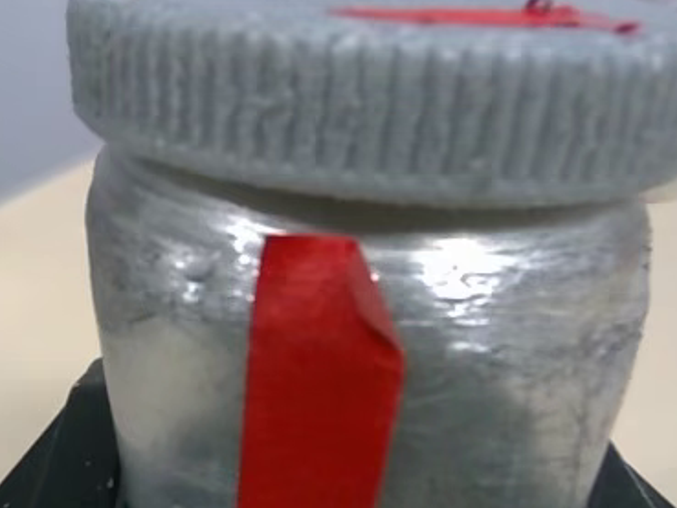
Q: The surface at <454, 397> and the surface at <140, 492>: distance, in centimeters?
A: The distance is about 2.8 cm.
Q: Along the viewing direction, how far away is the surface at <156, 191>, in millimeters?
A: It's about 56 mm away.
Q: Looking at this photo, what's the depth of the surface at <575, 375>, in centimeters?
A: That's 5.7 cm.
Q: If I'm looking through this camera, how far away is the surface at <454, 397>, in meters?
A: Estimated at 0.054 m.
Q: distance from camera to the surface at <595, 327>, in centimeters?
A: I'd estimate 5.8 cm.
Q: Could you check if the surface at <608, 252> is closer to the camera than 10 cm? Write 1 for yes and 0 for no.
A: 1
